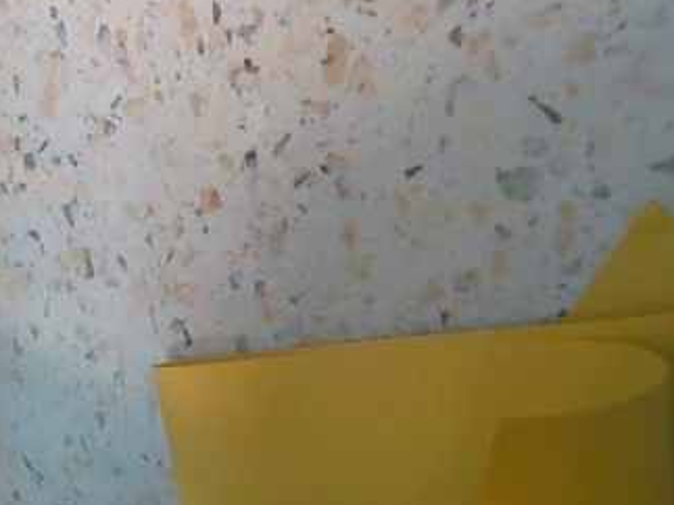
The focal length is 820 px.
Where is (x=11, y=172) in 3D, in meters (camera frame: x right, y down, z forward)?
(-0.054, -0.013, 0.135)

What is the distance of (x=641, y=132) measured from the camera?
76 millimetres

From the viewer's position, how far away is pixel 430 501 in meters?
0.09

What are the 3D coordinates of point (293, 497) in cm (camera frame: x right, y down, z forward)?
(-0.6, 3.1, 10.1)

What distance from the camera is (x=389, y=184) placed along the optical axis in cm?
9.2

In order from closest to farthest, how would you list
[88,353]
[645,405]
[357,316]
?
[645,405] < [357,316] < [88,353]

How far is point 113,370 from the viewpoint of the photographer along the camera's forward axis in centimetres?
12.4

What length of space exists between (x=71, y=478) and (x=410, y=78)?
0.09m

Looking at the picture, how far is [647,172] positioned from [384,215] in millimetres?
28

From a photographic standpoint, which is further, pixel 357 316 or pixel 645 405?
pixel 357 316

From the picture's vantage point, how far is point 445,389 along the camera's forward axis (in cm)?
8.8

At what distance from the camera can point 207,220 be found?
0.11 metres

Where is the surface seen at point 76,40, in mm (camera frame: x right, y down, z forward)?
(-38, -30, 121)

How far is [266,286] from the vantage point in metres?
0.10

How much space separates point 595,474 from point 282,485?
4.1cm

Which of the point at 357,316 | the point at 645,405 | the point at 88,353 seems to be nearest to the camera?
the point at 645,405

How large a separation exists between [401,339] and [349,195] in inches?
0.69

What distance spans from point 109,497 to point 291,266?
0.06 metres

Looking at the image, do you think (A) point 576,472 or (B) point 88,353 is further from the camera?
(B) point 88,353

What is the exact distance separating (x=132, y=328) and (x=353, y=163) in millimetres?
47

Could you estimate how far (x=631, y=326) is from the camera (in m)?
0.08

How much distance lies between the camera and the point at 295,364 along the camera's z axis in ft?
0.33

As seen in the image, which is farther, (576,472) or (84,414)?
(84,414)
